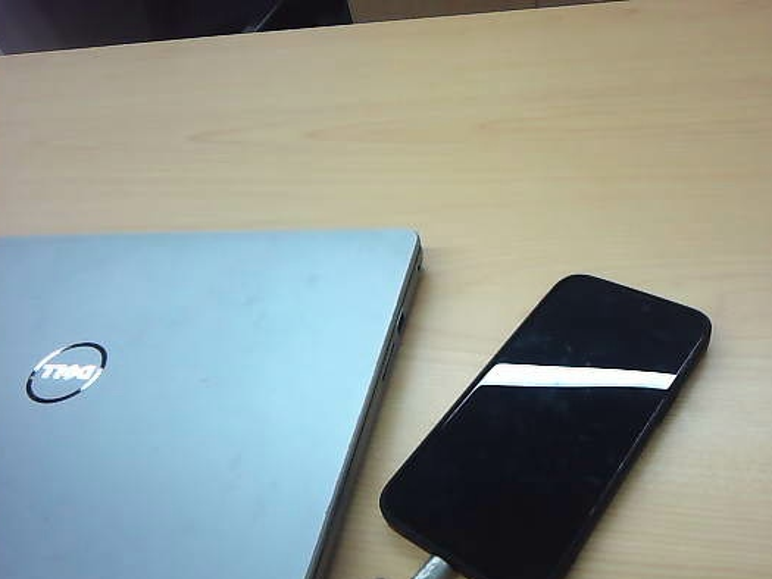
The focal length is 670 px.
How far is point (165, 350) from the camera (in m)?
0.340
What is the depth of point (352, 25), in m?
0.680
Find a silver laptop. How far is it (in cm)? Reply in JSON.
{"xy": [183, 382], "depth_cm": 32.2}
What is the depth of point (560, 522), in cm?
25.4
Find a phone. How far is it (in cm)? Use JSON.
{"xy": [506, 488], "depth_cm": 26.7}
